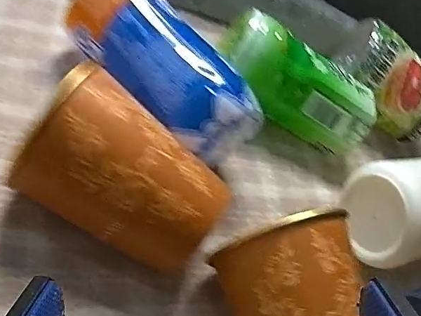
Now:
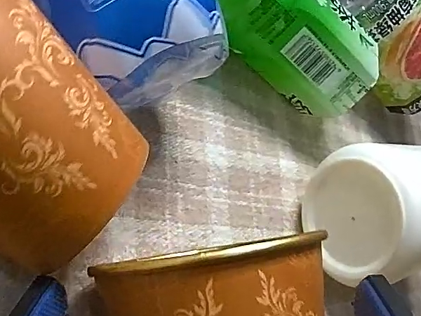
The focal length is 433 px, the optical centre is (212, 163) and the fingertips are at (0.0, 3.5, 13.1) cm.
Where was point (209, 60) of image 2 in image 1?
[251, 128]
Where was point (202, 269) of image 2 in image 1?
[278, 232]
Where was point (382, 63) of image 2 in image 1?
[380, 104]
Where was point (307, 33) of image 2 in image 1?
[318, 94]
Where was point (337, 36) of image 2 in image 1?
[339, 92]
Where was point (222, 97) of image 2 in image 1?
[267, 152]
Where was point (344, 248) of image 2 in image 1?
[369, 239]
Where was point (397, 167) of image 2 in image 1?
[398, 173]
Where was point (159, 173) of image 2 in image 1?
[233, 207]
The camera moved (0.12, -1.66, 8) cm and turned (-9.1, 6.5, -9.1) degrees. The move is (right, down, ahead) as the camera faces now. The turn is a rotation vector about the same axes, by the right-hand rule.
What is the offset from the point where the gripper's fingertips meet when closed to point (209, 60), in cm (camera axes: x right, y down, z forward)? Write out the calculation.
In image 1: (251, 128)
Lens distortion: small
With the camera's turn undone = (251, 128) rotated by (9.1, -6.5, 9.1) degrees = (213, 61)
Disparity in x = 213 − 209 = 4 px, too small to triangulate
Depth ≈ 14.7 cm
Right of the camera = (x − centre x) × depth / focal length = (209 − 212) × 14.7 / 433 = -0.1 cm
Down from the camera = (y − centre y) × depth / focal length = (60 − 163) × 14.7 / 433 = -3.5 cm
Offset = (right, down, depth) − fingertips = (-0.1, -3.5, 14.7) − (0.0, 3.5, 13.1) = (-0.1, -7.0, 1.6) cm
Between the fingers? no
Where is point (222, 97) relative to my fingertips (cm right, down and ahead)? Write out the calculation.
In image 1: (267, 152)
Lens distortion: small
With the camera's turn undone = (267, 152) rotated by (9.1, -6.5, 9.1) degrees = (225, 88)
Disparity in y = 88 − 97 = -9 px, too small to triangulate
Depth ≈ 21.5 cm
Right of the camera = (x − centre x) × depth / focal length = (222 − 212) × 21.5 / 433 = 0.5 cm
Down from the camera = (y − centre y) × depth / focal length = (97 − 163) × 21.5 / 433 = -3.3 cm
Offset = (right, down, depth) − fingertips = (0.5, -3.3, 21.5) − (0.0, 3.5, 13.1) = (0.5, -6.8, 8.4) cm
Between the fingers? no
